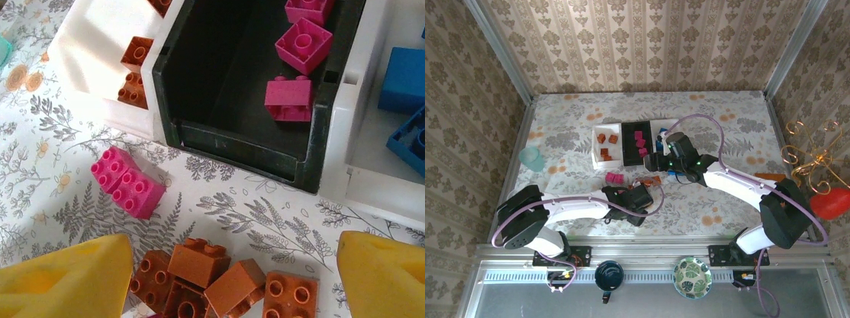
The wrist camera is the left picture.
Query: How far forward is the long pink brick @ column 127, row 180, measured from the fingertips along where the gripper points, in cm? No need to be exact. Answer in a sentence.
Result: The forward offset of the long pink brick @ column 127, row 180 from the gripper's fingertips along the gripper's axis is 14cm.
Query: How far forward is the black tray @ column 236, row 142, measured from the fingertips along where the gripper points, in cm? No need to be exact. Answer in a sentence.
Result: The forward offset of the black tray @ column 236, row 142 from the gripper's fingertips along the gripper's axis is 11cm.
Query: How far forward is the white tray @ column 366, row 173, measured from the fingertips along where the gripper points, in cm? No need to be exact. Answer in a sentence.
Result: The forward offset of the white tray @ column 366, row 173 from the gripper's fingertips along the gripper's axis is 7cm.
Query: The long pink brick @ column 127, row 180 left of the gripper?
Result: Yes.
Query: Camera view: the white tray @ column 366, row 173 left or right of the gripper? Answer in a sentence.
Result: The white tray @ column 366, row 173 is positioned to the gripper's right.
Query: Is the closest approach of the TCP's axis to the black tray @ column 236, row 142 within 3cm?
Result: Yes.
